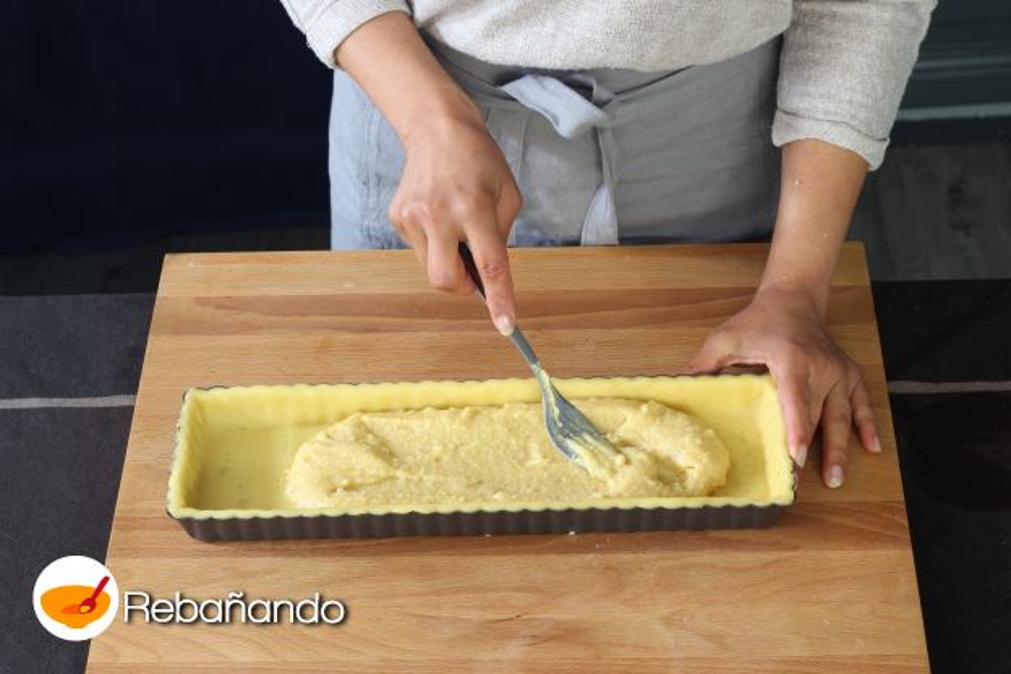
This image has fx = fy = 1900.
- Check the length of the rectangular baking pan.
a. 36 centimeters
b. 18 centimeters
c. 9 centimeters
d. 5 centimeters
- a. 36 centimeters
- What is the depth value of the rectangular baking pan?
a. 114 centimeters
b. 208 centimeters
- a. 114 centimeters
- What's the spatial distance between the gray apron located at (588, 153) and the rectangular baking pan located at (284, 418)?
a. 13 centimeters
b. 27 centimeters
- b. 27 centimeters
